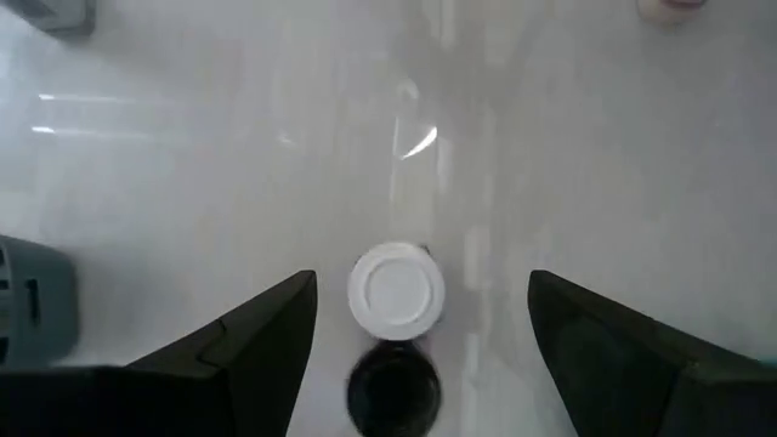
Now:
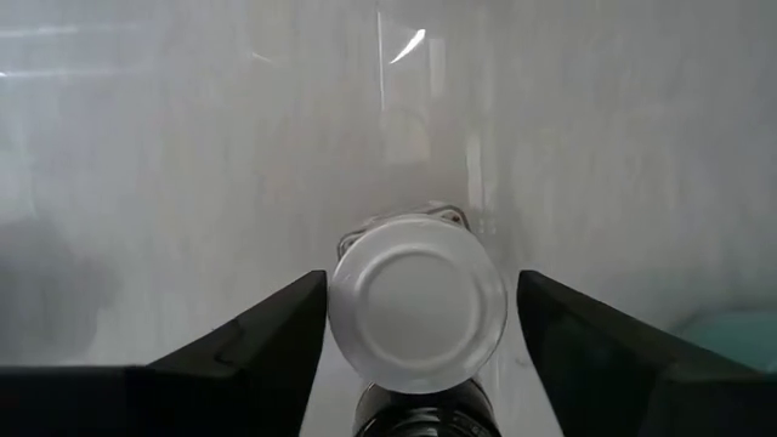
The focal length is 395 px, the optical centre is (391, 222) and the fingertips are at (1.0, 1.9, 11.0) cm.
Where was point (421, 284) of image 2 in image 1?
[398, 278]
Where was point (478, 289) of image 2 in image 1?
[430, 283]
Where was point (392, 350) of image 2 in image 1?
[381, 311]
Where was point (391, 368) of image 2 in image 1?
[380, 321]
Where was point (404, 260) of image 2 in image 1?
[389, 265]
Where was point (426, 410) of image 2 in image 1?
[399, 353]
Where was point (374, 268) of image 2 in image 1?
[373, 269]
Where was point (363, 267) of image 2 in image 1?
[367, 267]
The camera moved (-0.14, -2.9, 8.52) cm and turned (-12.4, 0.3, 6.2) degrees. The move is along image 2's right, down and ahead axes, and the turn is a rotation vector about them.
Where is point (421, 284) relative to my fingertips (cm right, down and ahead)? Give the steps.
Same point in image 1: (398, 278)
Lens distortion: small
Corrected for the turn = (398, 278) rotated by (12.4, -0.3, -6.2) degrees = (397, 191)
Parallax in y = 191 - 284 = -93 px
Pixels from centre = 191 - 222 = -31 px
Depth = (focal length * move down - pixels from centre * move ahead) / parallax = (395 * (-2.9) - (-31) * 8.52) / (-93) = (-1145.5 - (-264.12)) / (-93) = -881.38 / (-93) = 9.5 cm
Right of the camera = (x - centre x) * depth / focal length = (421 - 391) * 9.5 / 395 = 0.7 cm
Down from the camera = (y - centre y) * depth / focal length = (284 - 222) * 9.5 / 395 = 1.5 cm
Offset = (right, down, depth) - fingertips = (0.7, 1.5, 9.5) - (1.0, 1.9, 11.0) = (-0.3, -0.4, -1.5) cm
If I closed now, would that point be between the fingertips? yes
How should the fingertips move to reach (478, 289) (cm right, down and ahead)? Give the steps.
Same point in image 1: (430, 283)
Lens distortion: small
Corrected for the turn = (430, 283) rotated by (12.4, -0.3, -6.2) degrees = (429, 193)
Parallax in y = 193 - 289 = -96 px
Pixels from centre = 193 - 222 = -29 px
Depth = (focal length * move down - pixels from centre * move ahead) / parallax = (395 * (-2.9) - (-29) * 8.52) / (-96) = (-1145.5 - (-247.08)) / (-96) = -898.42 / (-96) = 9.4 cm
Right of the camera = (x - centre x) * depth / focal length = (478 - 391) * 9.4 / 395 = 2.1 cm
Down from the camera = (y - centre y) * depth / focal length = (289 - 222) * 9.4 / 395 = 1.6 cm
Offset = (right, down, depth) - fingertips = (2.1, 1.6, 9.4) - (1.0, 1.9, 11.0) = (1.1, -0.3, -1.6) cm
If I closed now, would that point be between the fingertips? yes
